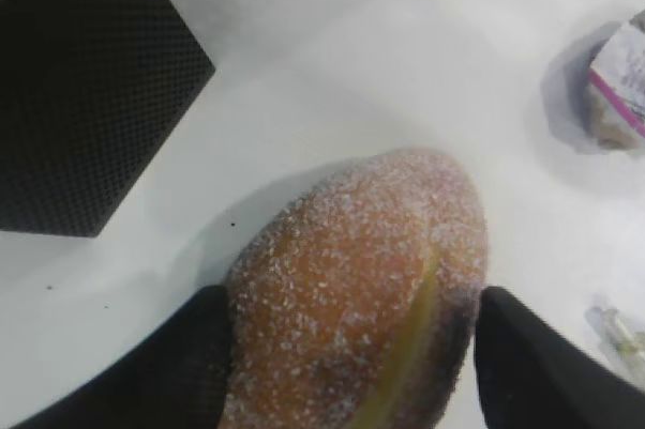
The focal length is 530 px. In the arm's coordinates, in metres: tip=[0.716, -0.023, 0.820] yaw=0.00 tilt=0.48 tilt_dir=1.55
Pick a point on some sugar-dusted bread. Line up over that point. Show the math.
Sugar-dusted bread: pixel (354, 291)
Spot straight below the gripper: (353, 327)
Offset right in the image ≈ -0.001 m
Offset up in the image ≈ 0.010 m
Image right, in the arm's axes = (cos(yaw), sin(yaw)) = (cos(0.00), sin(0.00)) = (1.000, 0.000)
Image up, in the arm's axes = (-sin(yaw), cos(yaw)) = (0.000, 1.000)
Move = offset right × image right + offset up × image up = -0.001 × (1.000, 0.000) + 0.010 × (0.000, 1.000) = (-0.001, 0.010) m
Target = tip + move = (0.716, -0.023) + (-0.001, 0.010) = (0.715, -0.013) m
Distance to move = √((-0.001)² + 0.010²) = 0.010 m
Lined up already (within 0.02 m)? 0.010 < 0.02, so yes
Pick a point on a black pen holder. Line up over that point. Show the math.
Black pen holder: pixel (76, 90)
Spot straight below the gripper: (353, 327)
Offset right in the image ≈ -0.066 m
Offset up in the image ≈ 0.055 m
Image right, in the arm's axes = (cos(yaw), sin(yaw)) = (cos(0.00), sin(0.00)) = (1.000, 0.000)
Image up, in the arm's axes = (-sin(yaw), cos(yaw)) = (0.000, 1.000)
Move = offset right × image right + offset up × image up = -0.066 × (1.000, 0.000) + 0.055 × (0.000, 1.000) = (-0.066, 0.055) m
Target = tip + move = (0.716, -0.023) + (-0.066, 0.055) = (0.650, 0.032) m
Distance to move = √((-0.066)² + 0.055²) = 0.086 m
Lined up already (within 0.02 m)? 0.086 ≥ 0.02, so no
